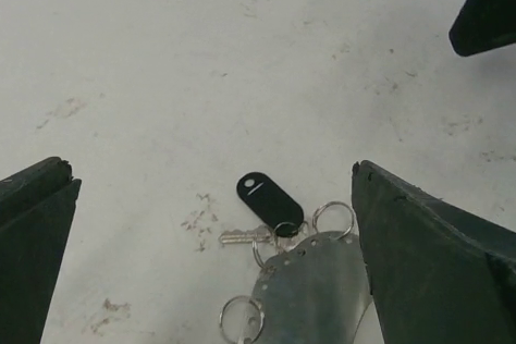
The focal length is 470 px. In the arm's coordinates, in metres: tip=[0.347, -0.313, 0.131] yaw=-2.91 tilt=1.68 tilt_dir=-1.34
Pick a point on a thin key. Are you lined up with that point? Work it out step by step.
Thin key: at (236, 235)
Going straight down, the gripper lands at: (229, 322)
Error right in the picture ≈ 0.004 m
Error up in the picture ≈ 0.047 m
Picture right, in the arm's axes = (cos(yaw), sin(yaw)) = (cos(-2.91), sin(-2.91)) = (-0.973, -0.230)
Picture up, in the arm's axes = (-sin(yaw), cos(yaw)) = (0.230, -0.973)
Move = error right * picture right + error up * picture up = 0.004 * (-0.973, -0.230) + 0.047 * (0.230, -0.973) = (0.007, -0.047) m
Goal = tip + move = (0.347, -0.313) + (0.007, -0.047) = (0.354, -0.360) m
Distance to move = sqrt(0.007^2 + (-0.047)^2) = 0.048 m
Lined up (within 0.02 m)? 0.048 >= 0.02, so no
